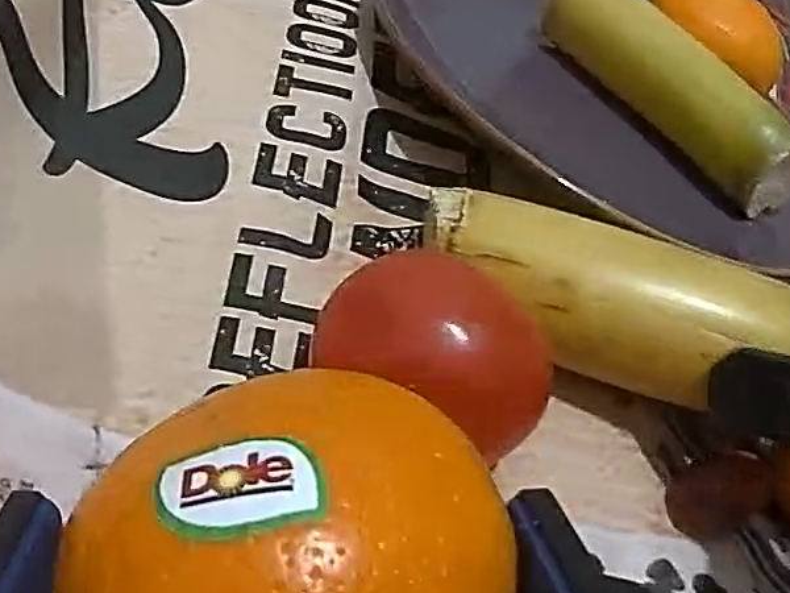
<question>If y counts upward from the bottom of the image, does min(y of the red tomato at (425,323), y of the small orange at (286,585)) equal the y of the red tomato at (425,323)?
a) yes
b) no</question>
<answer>b) no</answer>
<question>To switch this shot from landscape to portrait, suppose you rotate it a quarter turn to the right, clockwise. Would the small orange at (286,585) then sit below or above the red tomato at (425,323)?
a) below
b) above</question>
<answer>b) above</answer>
